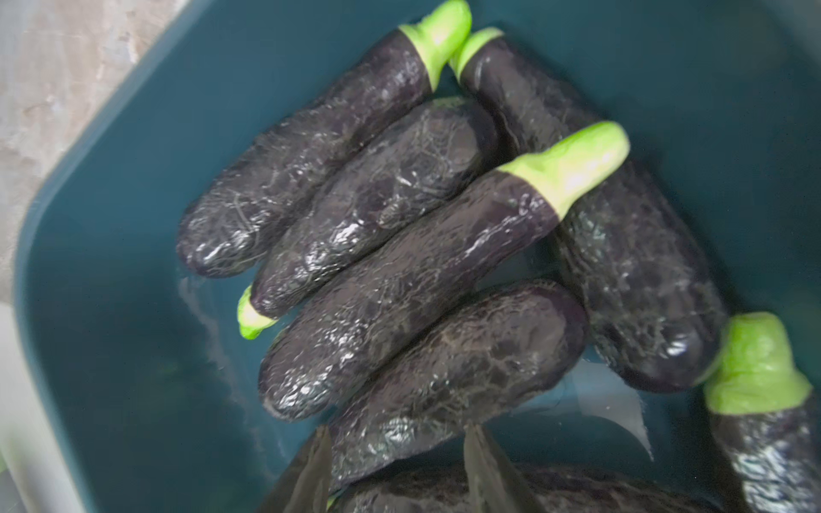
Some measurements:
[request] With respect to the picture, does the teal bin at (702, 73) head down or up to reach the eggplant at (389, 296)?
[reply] down
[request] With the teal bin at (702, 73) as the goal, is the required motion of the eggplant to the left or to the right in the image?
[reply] right
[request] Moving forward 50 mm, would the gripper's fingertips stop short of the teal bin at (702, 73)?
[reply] nope
